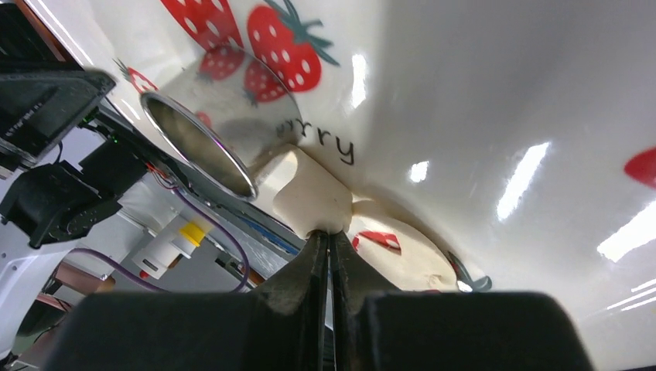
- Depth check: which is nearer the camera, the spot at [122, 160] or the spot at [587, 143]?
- The spot at [587, 143].
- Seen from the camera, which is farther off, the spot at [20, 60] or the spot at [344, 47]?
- The spot at [20, 60].
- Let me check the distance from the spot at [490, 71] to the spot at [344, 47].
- 4cm.
